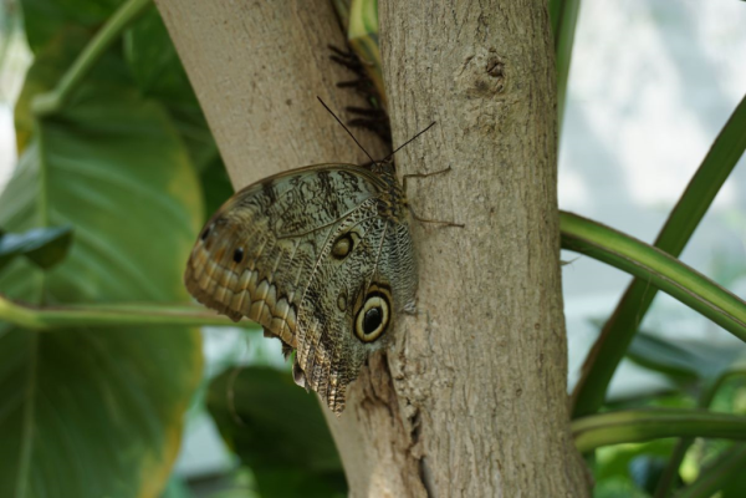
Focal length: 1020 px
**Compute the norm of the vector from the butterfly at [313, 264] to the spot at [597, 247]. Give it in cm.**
Approximately 8.8 cm.

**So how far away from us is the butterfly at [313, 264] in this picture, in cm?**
Approximately 31.3 cm.

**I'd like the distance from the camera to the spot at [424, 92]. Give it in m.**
Approximately 0.296 m.

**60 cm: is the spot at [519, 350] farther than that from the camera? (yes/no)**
No.

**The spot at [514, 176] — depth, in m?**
Approximately 0.299 m.

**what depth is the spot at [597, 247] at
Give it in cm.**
Approximately 31.6 cm.

